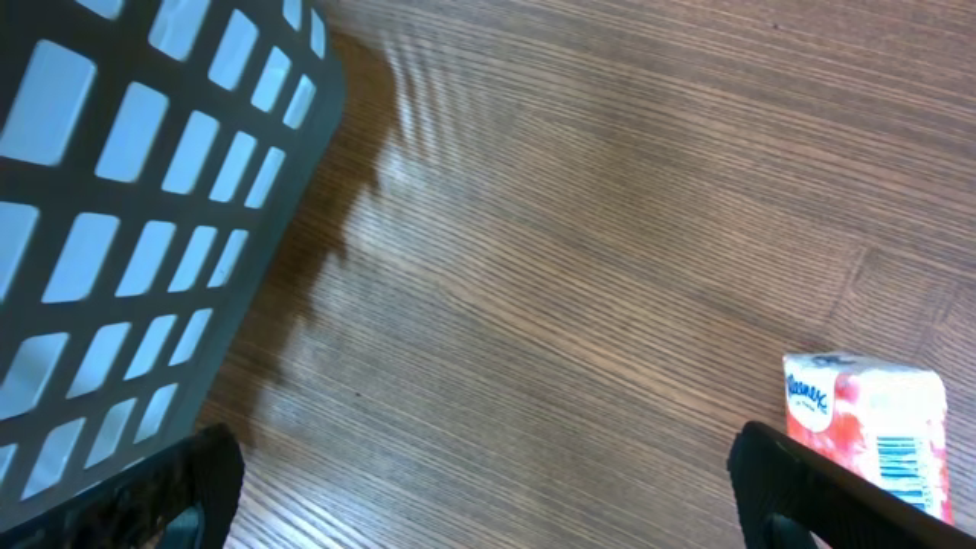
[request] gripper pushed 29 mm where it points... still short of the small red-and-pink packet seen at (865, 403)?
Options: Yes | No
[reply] Yes
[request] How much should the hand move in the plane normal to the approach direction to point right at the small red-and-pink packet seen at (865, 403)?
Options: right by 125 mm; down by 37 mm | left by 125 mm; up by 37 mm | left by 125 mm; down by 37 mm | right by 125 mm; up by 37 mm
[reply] right by 125 mm; down by 37 mm
